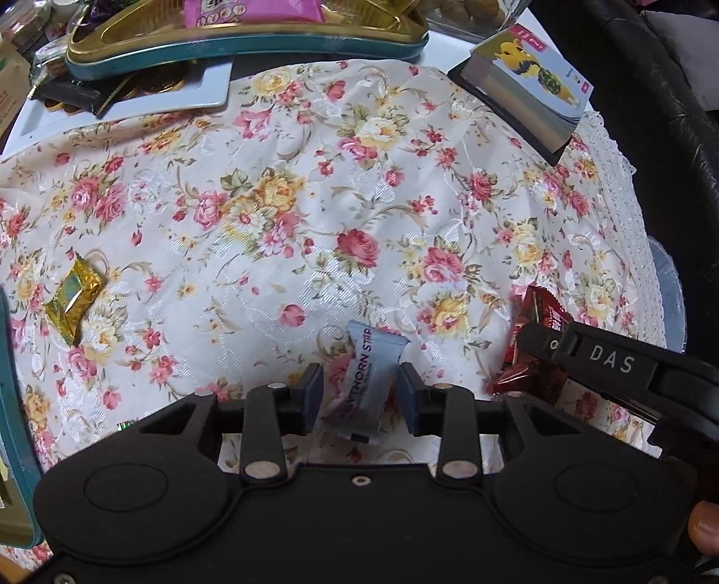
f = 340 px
Question: How much distance separates the camera from the spot at (578, 287)? A rough figure will do. Tell me briefly.
Answer: I'd estimate 9 inches.

Question: In this picture, how far from the camera is the spot at (488, 334)? A rough figure will do. Tell me briefly.
Answer: It's about 8 inches away.

Question: Find the distance between the spot at (338, 208) and the camera. A rough figure will do. Tell me briefly.
Answer: Approximately 8 inches.

Question: How far is the spot at (338, 208) away from the spot at (547, 48)? A rough figure will do. Tell me briefly.
Answer: approx 12 inches

